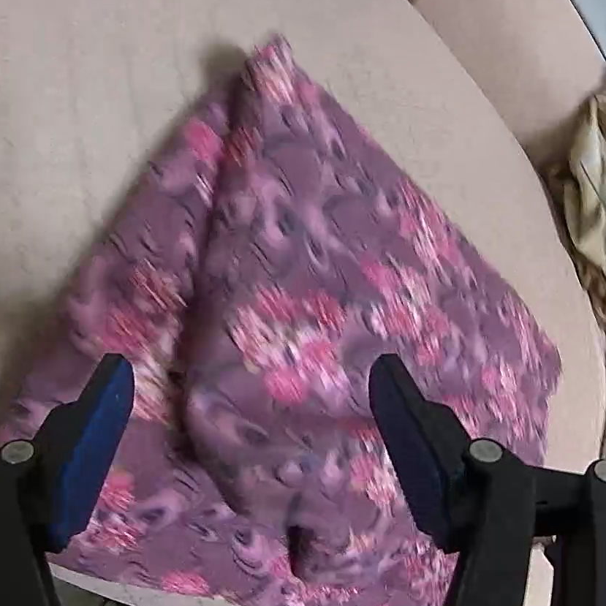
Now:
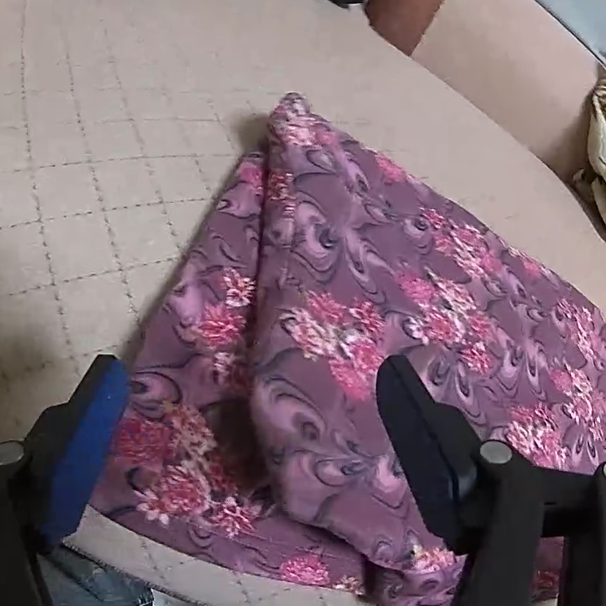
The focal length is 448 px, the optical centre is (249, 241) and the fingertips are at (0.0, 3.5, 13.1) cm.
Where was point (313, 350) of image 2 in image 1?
[256, 357]
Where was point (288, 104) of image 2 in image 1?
[272, 47]
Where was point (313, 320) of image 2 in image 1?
[261, 321]
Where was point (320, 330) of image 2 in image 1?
[267, 333]
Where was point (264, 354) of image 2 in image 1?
[203, 359]
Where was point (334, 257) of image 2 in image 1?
[290, 247]
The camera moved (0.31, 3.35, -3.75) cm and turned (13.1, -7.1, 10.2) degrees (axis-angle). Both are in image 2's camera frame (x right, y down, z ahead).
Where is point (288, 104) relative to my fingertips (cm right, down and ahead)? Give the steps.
Same point in image 1: (272, 47)
Lens distortion: too large to triangulate
Depth by eye ≈ 27.8 cm
Right of the camera ≈ 2.5 cm
Down from the camera ≈ -8.8 cm
Offset = (right, down, depth) - fingertips = (2.5, -8.8, 27.8) - (0.0, 3.5, 13.1) = (2.5, -12.3, 14.7) cm
Is that point where the fingertips would close? no
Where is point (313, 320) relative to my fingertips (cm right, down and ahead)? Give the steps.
Same point in image 1: (261, 321)
Lens distortion: small
Corrected for the turn = (261, 321) rotated by (-13.1, 7.1, -10.2) degrees = (345, 426)
Disparity in y = 426 - 320 = 106 px
Pixels from centre = 426 - 241 = 185 px
Depth = (focal length · move down - pixels from centre · move ahead) / disparity = (448 · 3.35 - 185 · (-3.75)) / 106 = (1500.8 - (-693.75)) / 106 = 2194.55 / 106 = 20.7 cm
Right of the camera = (x - centre x) · depth / focal length = (313 - 249) · 20.7 / 448 = 3.0 cm
Down from the camera = (y - centre y) · depth / focal length = (320 - 241) · 20.7 / 448 = 3.7 cm
Offset = (right, down, depth) - fingertips = (3.0, 3.7, 20.7) - (0.0, 3.5, 13.1) = (3.0, 0.2, 7.6) cm
Is that point where the fingertips would close? no
